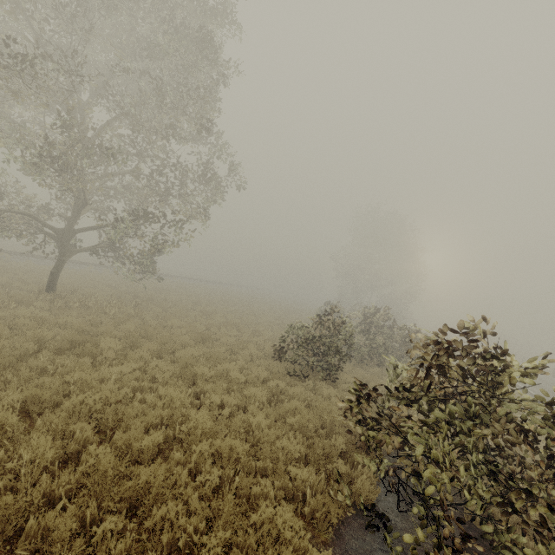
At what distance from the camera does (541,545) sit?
148 inches

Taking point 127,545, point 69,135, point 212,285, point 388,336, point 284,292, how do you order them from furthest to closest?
point 284,292, point 212,285, point 388,336, point 69,135, point 127,545

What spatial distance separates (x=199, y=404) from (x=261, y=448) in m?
2.15

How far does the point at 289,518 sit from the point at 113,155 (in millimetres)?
12676

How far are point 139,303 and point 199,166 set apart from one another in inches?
339

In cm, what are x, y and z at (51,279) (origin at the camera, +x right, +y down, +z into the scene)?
(-1140, 11, 1401)

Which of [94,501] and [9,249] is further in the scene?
[9,249]

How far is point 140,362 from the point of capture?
848 centimetres

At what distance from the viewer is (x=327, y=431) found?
7.18 metres

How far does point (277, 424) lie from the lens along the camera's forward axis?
265 inches

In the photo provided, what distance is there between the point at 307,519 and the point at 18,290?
16.8 m

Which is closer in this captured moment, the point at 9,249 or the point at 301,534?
the point at 301,534

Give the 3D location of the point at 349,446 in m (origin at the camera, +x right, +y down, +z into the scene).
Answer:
(1.66, 3.90, 6.42)

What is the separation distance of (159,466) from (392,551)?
384 centimetres

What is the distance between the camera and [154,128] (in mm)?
14078

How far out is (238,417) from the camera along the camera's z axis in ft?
22.3

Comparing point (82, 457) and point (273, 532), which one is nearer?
point (273, 532)

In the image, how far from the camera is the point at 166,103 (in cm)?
1177

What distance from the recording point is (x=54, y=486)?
386 cm

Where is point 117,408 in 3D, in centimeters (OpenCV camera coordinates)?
(-366, 301, 636)

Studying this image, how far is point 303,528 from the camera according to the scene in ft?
14.7

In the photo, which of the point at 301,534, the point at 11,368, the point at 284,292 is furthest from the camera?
the point at 284,292
